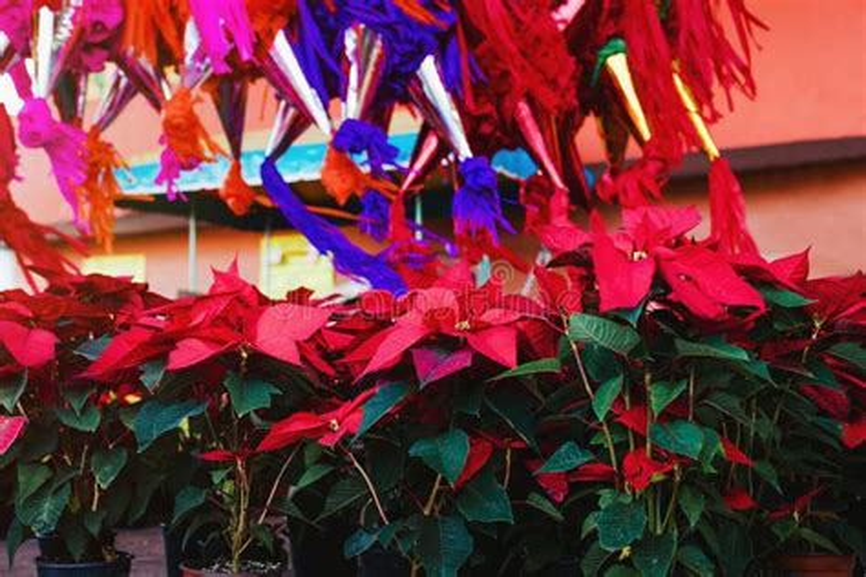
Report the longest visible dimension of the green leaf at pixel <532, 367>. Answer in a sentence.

Judging from the image, the green leaf at pixel <532, 367> is about 0.10 metres long.

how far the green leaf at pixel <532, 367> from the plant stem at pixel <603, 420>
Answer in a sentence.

A straight line from the green leaf at pixel <532, 367> to the plant stem at pixel <603, 420> would be 0.12 metres long.

